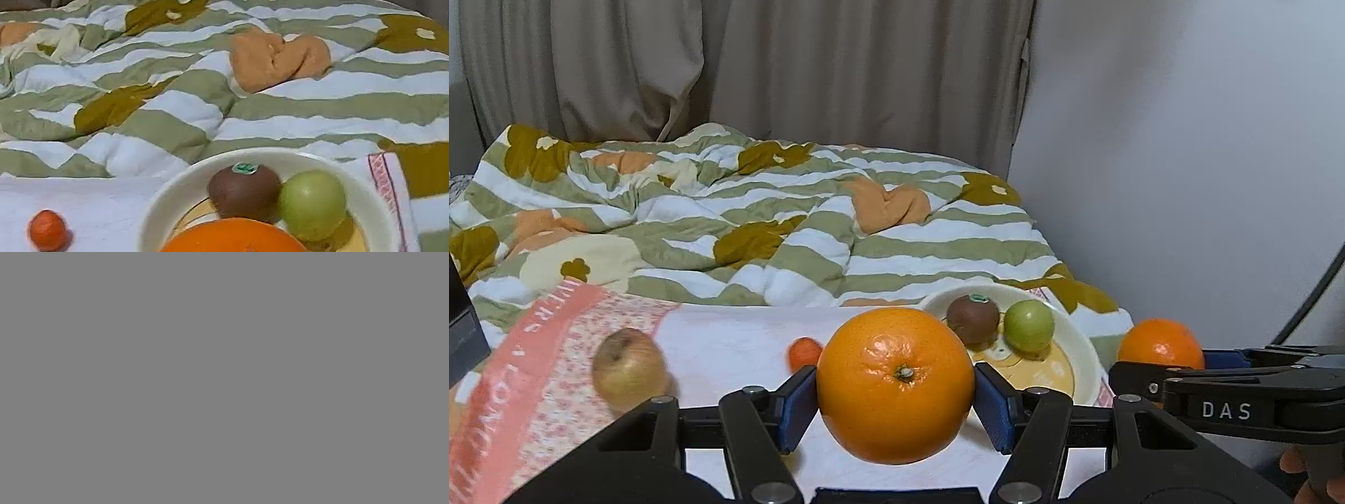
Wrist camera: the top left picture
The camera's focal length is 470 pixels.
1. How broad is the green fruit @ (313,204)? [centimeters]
5.4
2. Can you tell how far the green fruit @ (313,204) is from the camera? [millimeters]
349
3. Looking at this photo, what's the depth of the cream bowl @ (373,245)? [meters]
0.355
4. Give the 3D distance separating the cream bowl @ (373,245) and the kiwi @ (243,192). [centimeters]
11.2
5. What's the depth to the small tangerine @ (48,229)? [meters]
0.380
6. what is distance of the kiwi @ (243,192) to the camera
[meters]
0.373
